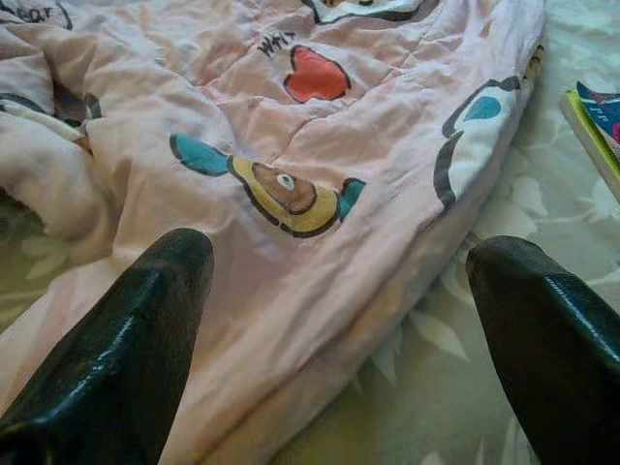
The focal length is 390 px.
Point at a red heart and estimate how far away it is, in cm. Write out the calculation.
Pixel: (316, 76)
Edge pixels: (293, 69), (342, 95)
Span in the image = sqrt((342 - 293)**2 + (95 - 69)**2) = 55 px
Physical span ~ 5.7 cm
Depth = focal length * physical span / span in the image = 390 * 5.7 / 55 = 40.4 cm
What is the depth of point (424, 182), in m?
0.258
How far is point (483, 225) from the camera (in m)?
0.288
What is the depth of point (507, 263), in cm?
8.6
